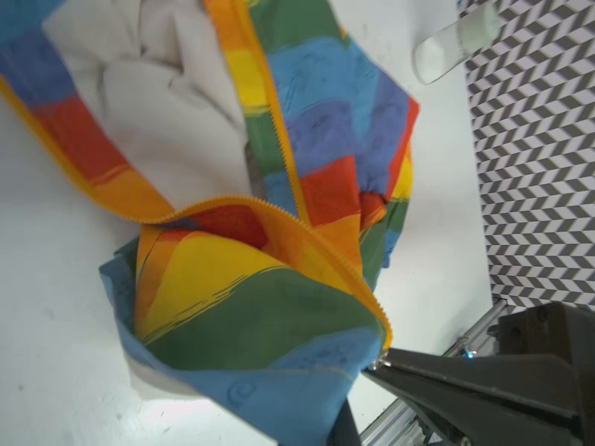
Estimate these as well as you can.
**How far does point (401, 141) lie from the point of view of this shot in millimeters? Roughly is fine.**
The depth is 347 mm.

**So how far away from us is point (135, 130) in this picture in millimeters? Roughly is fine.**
It's 236 mm away.

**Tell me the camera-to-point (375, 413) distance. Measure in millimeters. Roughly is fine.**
Maybe 355 mm.

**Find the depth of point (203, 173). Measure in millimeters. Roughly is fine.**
Depth: 256 mm.

